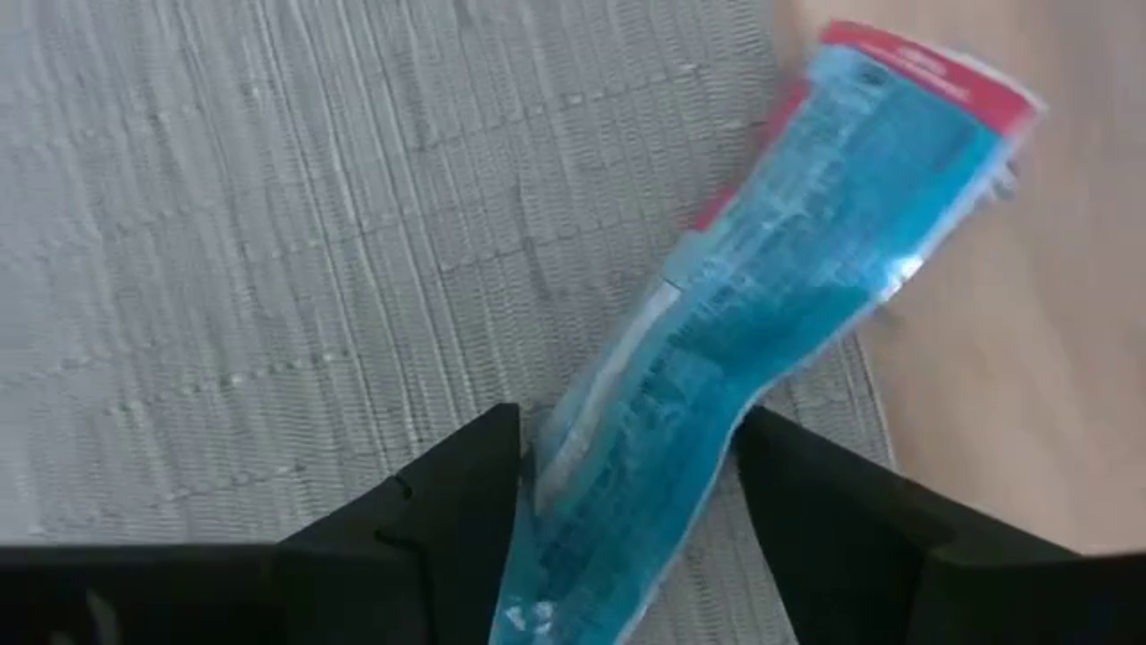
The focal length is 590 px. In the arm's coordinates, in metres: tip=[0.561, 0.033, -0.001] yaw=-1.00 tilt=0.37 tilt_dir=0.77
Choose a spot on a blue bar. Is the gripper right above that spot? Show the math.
Blue bar: pixel (752, 341)
Spot straight below the gripper: (633, 425)
Error right in the picture ≈ 0.020 m
Error up in the picture ≈ 0.016 m
Picture right, in the arm's axes = (cos(yaw), sin(yaw)) = (cos(-1.00), sin(-1.00)) = (0.540, -0.841)
Picture up, in the arm's axes = (-sin(yaw), cos(yaw)) = (0.841, 0.540)
Move = error right × picture right + error up × picture up = 0.020 × (0.540, -0.841) + 0.016 × (0.841, 0.540) = (0.024, -0.008) m
New position = tip + move = (0.561, 0.033) + (0.024, -0.008) = (0.585, 0.025) m
Length of the move = √(0.024² + (-0.008)²) = 0.025 m
Lined up (within 0.02 m)? 0.025 ≥ 0.02, so no
